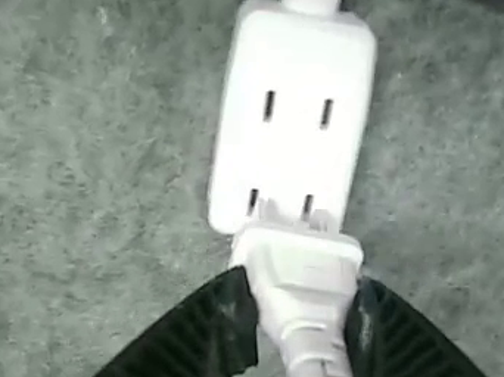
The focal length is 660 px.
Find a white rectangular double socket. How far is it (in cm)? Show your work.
Pixel: (302, 55)
Endpoints: (224, 96), (366, 117)
Size in pixels = sqrt((366 - 224)^2 + (117 - 96)^2) = 144 px
True size: about 3.0 cm
Distance = focal length * true size / size in pixels = 660 * 3.0 / 144 = 13.8 cm
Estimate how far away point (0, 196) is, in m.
0.16
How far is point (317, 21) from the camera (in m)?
0.13
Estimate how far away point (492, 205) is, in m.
0.17
